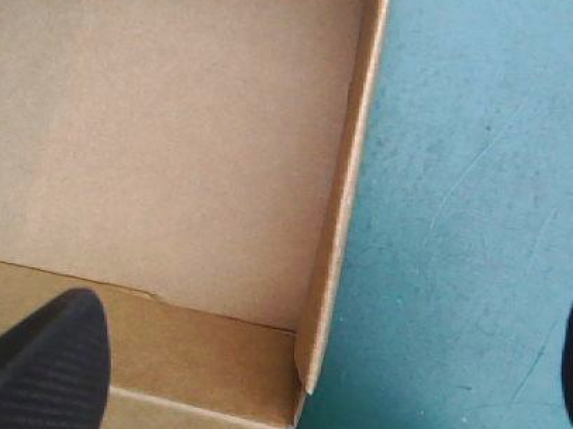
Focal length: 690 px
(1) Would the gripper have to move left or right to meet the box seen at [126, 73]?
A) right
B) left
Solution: B) left
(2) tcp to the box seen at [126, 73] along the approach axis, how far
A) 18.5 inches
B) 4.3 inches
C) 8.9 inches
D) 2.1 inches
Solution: C) 8.9 inches
